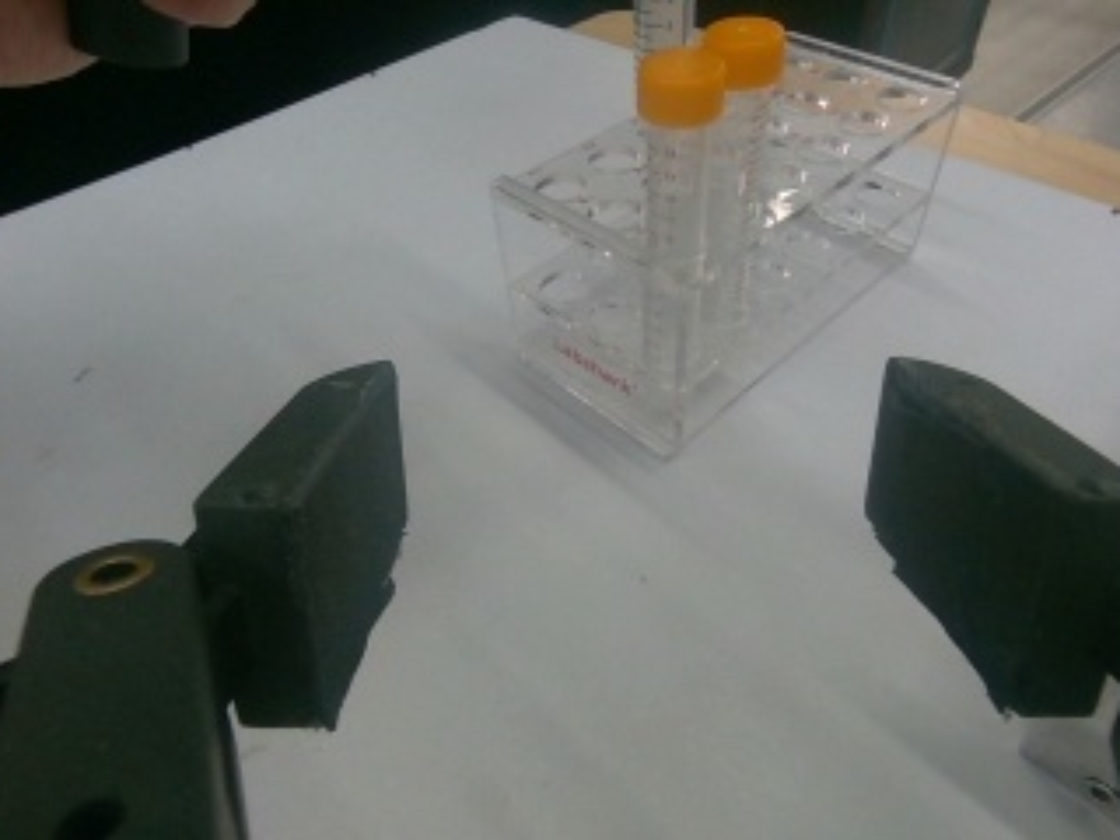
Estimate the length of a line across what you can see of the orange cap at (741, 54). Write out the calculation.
Real size ≈ 1.5 cm
Edge pixels: (719, 54), (782, 54)
Apparent size = 782 − 719 = 63 px
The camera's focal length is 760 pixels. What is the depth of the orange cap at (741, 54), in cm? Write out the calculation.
Depth = focal length × real size ÷ apparent size = 760 × 1.5 ÷ 63 = 18.1 cm
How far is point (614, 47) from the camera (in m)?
0.493
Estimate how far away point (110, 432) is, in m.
0.274
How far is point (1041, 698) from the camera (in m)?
0.077
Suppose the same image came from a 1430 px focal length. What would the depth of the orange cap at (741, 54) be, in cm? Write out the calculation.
Depth = focal length × real size ÷ apparent size = 1430 × 1.5 ÷ 63 = 34.0 cm
